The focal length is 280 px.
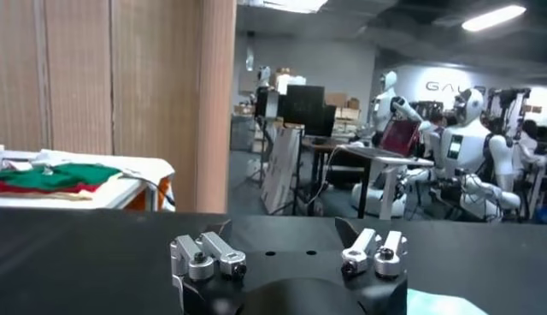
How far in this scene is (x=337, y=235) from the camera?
567mm

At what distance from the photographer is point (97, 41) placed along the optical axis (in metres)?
1.53

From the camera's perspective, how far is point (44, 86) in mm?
1708

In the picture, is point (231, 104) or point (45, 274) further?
point (231, 104)

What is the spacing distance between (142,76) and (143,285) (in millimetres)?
1528

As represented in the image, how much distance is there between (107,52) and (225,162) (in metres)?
0.88

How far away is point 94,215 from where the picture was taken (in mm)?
568

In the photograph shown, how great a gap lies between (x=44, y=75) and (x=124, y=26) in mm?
642

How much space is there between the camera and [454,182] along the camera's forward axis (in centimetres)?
151.6

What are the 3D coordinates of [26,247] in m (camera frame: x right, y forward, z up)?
(-0.389, 0.436, -0.139)

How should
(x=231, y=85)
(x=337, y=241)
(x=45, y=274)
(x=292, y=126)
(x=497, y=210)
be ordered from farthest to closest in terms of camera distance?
(x=292, y=126) > (x=497, y=210) > (x=231, y=85) > (x=337, y=241) > (x=45, y=274)

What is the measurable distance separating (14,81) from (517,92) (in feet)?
11.43

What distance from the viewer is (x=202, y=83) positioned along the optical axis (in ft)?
5.88

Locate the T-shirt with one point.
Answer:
[438,303]

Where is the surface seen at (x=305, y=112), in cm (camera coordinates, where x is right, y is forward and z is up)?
(25.6, 228.4, 37.3)

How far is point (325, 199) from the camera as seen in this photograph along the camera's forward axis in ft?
11.15

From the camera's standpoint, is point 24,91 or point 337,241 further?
point 24,91

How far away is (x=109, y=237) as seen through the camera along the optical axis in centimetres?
48.5
